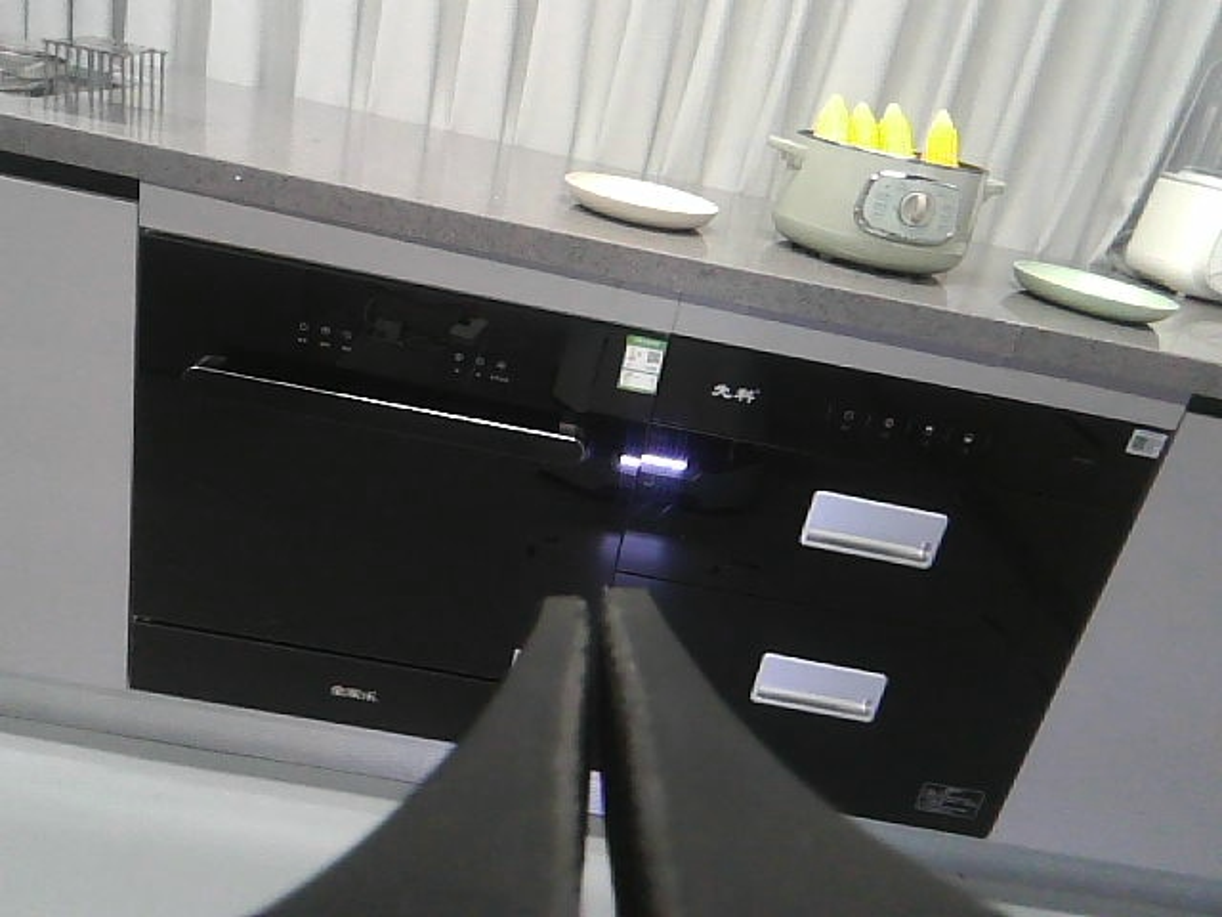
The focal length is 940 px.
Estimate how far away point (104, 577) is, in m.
1.172
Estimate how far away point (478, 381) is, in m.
1.077
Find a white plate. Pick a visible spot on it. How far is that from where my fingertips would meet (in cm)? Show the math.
Where the fingertips would meet: at (589, 653), depth ≈ 12.0 cm
White plate: at (690, 209), depth ≈ 121.9 cm
Forward = object depth − fingertip depth = 121.9 − 12.0 = 109.9 cm
Right of the fingertips ≈ 13.3 cm
Down from the fingertips ≈ -30.1 cm
Straight-line distance = √(forward² + right² + down²) = √(109.9² + 13.3² + (-30.1)²) = 114.7 cm
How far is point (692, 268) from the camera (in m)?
1.017
